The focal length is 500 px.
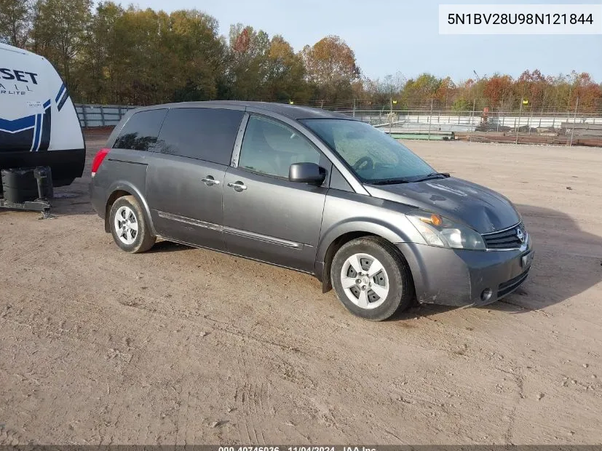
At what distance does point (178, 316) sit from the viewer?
13.9 ft

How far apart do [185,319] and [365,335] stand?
1.51 metres

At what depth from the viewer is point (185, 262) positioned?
5.69 metres

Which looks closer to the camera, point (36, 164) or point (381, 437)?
point (381, 437)

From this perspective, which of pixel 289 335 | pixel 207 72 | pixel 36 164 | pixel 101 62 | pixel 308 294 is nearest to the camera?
pixel 289 335

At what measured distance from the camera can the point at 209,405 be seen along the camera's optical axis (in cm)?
299

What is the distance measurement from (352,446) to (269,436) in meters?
0.46

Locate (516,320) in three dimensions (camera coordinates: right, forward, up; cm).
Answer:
(185, 426, -82)

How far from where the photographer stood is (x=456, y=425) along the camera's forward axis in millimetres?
2848

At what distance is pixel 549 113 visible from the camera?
43.2 metres

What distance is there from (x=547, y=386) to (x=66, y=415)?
3001 mm

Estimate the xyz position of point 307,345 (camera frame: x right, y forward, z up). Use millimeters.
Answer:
(50, 3760, -914)

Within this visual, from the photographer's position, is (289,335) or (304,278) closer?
(289,335)

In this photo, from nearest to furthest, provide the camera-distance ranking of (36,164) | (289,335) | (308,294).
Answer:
1. (289,335)
2. (308,294)
3. (36,164)

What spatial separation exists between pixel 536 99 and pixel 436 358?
61060 mm

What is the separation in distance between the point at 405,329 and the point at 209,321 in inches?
63.9

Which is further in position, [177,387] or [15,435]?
[177,387]

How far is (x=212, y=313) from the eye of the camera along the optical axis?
4323mm

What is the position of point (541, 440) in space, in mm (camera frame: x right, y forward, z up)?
(1324, 2730, -1186)

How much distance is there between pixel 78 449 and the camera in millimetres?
2587

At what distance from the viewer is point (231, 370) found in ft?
11.1

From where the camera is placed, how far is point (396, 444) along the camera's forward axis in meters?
2.69

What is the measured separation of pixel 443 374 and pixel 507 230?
4.94 ft
